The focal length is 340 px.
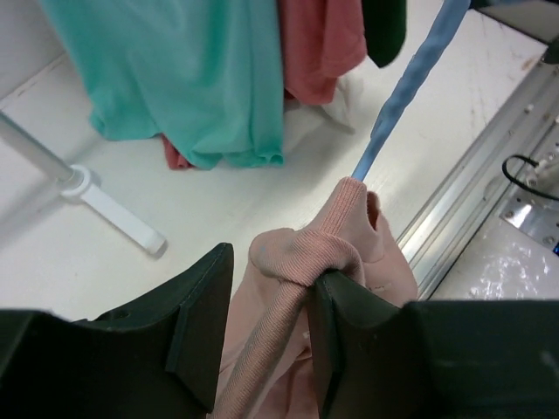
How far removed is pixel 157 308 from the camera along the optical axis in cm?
8.0

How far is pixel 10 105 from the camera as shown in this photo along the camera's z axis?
0.615 meters

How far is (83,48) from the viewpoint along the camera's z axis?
1.681ft

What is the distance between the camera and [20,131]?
406mm

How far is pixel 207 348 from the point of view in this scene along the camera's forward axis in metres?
0.097

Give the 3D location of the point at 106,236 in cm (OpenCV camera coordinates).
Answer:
(-26.6, 3.5, 51.6)

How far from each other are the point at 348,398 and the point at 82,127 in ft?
2.183

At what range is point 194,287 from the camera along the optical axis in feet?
0.310

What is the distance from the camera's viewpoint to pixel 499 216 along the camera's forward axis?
494 millimetres

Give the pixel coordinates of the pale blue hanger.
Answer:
(397, 101)

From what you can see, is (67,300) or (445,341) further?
(67,300)

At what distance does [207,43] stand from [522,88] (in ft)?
1.737

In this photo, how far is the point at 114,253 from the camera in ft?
1.660

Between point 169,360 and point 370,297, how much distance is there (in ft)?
0.165

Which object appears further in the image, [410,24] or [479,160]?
[410,24]

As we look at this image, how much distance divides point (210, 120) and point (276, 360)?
441 mm

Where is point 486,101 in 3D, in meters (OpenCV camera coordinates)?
(0.344, -0.189, 0.568)

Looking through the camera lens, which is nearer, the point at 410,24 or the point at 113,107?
the point at 113,107
